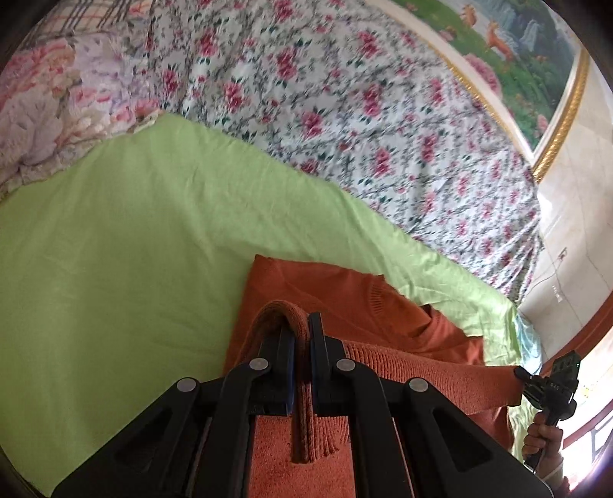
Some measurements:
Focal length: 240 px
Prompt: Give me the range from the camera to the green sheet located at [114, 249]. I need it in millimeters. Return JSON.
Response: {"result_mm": 183}

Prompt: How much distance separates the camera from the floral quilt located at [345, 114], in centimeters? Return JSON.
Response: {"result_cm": 32.4}

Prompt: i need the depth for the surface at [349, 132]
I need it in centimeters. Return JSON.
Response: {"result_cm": 35.2}

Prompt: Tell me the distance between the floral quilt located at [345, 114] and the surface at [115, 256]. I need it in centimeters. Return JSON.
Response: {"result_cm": 36.7}

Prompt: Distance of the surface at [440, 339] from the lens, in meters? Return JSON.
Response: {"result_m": 0.356}

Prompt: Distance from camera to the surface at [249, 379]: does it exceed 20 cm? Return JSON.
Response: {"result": false}

